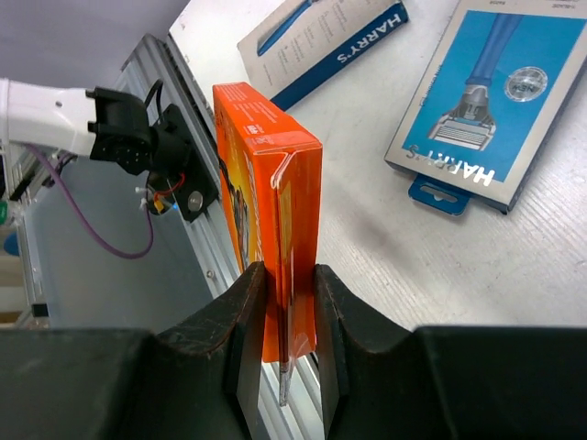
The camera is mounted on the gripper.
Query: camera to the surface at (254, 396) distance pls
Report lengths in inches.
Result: Roughly 4.3 inches.
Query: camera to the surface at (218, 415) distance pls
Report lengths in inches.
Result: Roughly 2.6 inches.
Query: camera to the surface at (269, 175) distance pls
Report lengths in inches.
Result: Roughly 4.7 inches.
